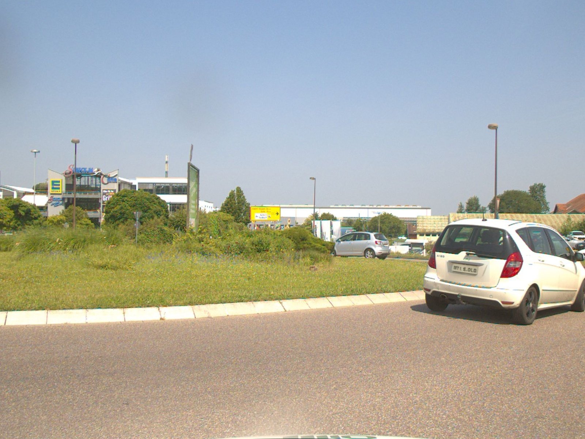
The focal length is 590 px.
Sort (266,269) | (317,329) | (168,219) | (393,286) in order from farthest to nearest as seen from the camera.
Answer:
(168,219) → (266,269) → (393,286) → (317,329)

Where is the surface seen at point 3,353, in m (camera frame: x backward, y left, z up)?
(-6.33, 3.08, -1.36)

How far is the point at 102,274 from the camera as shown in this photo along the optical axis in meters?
12.2

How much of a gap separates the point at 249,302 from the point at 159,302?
142cm

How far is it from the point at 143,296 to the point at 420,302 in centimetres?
452

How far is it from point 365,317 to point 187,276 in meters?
4.75

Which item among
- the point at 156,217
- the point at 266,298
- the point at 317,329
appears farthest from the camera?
the point at 156,217

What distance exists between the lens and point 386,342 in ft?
23.8

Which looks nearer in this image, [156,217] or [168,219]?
[156,217]

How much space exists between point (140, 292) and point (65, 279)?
7.58 ft

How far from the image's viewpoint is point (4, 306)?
8.21m

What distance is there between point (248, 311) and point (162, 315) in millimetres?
1358

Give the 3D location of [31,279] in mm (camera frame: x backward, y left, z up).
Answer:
(-11152, 4895, -1079)

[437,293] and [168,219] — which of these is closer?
[437,293]

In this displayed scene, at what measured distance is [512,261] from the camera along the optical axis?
28.9 feet

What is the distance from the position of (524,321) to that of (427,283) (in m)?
1.54

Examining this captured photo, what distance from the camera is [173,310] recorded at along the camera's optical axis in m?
8.83

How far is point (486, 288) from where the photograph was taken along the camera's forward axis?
8.81 m

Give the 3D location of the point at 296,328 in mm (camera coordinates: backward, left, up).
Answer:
(-8021, -59, -1411)

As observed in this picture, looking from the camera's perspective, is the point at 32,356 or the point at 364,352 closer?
the point at 32,356

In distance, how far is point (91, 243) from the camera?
1572cm

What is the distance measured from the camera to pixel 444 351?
7.01m

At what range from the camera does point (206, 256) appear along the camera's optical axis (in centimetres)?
1526
